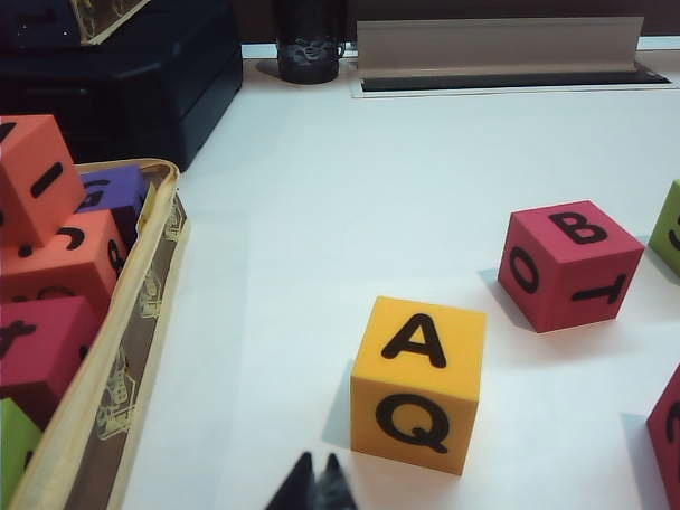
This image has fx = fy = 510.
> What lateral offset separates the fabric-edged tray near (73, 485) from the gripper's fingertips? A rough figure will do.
9 cm to the left.
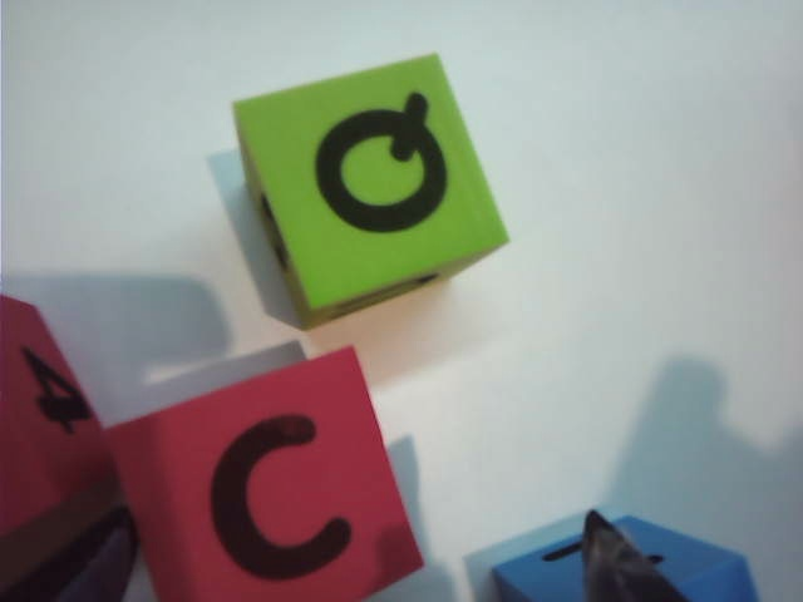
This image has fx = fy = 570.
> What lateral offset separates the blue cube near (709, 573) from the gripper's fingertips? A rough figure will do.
8 cm to the right.
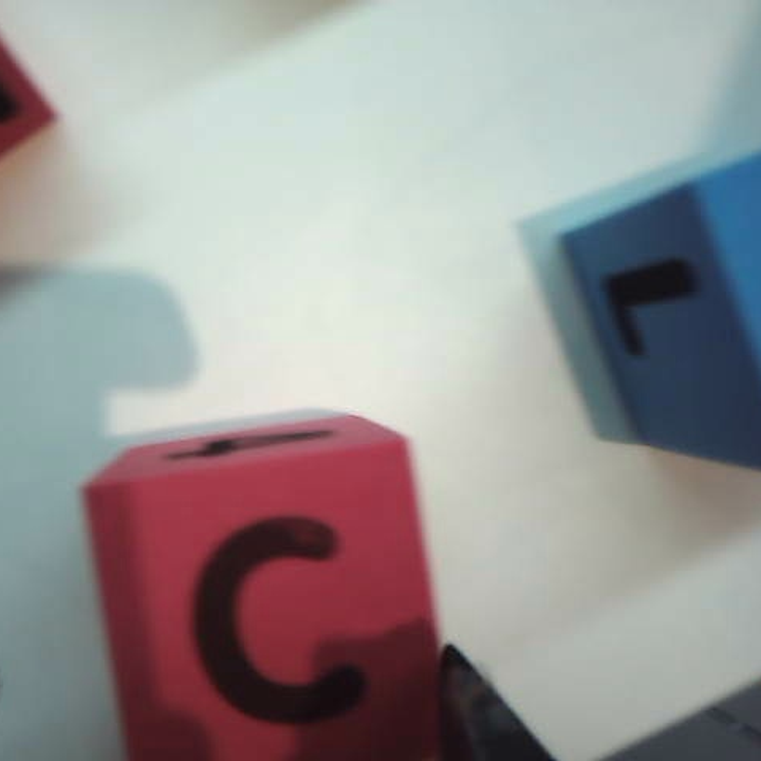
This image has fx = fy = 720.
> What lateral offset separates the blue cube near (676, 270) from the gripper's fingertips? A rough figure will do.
8 cm to the right.
